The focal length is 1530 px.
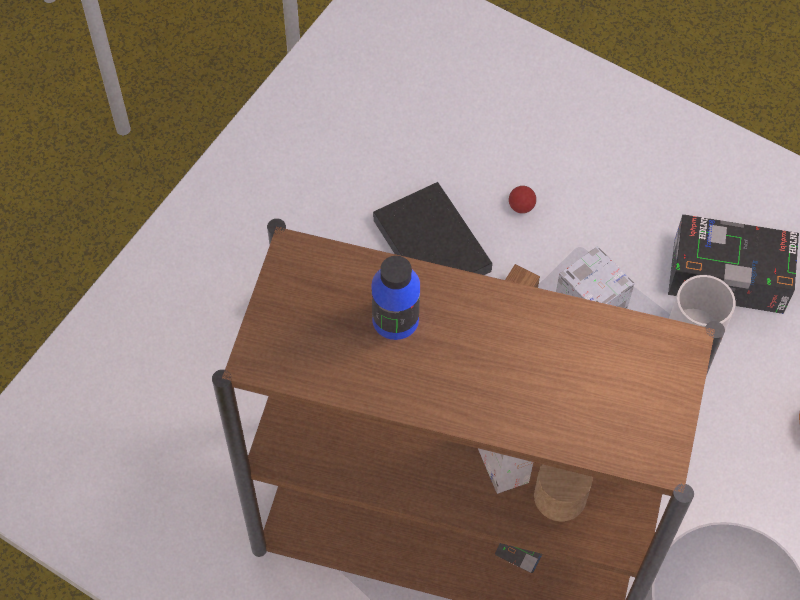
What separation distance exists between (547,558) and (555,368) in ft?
1.599

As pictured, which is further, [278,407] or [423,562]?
[423,562]

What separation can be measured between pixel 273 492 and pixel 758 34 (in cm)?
168.3

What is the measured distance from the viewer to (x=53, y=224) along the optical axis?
2.930m

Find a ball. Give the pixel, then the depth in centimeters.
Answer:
(522, 199), 216.2 centimeters

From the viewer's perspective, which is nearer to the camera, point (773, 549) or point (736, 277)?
point (773, 549)

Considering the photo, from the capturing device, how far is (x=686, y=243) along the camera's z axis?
2.092 m

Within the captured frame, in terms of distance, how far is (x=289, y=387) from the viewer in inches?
59.31

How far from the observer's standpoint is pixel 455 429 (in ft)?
4.875

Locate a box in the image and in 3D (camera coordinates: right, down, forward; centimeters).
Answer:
[737, 260], at (45.9, -5.4, 208.0)

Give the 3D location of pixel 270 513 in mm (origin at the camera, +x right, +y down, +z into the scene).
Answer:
(-166, 273, 1957)

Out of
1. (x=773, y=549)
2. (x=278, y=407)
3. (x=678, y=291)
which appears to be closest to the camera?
(x=278, y=407)

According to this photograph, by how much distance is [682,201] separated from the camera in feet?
7.236

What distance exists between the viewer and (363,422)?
5.754 feet

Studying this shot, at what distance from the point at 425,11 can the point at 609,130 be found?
0.350 metres

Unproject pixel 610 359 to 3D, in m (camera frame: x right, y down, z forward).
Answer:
(0.209, 0.059, 1.523)

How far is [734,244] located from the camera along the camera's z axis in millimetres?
2092

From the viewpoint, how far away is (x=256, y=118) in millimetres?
2271

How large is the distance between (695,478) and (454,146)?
605mm
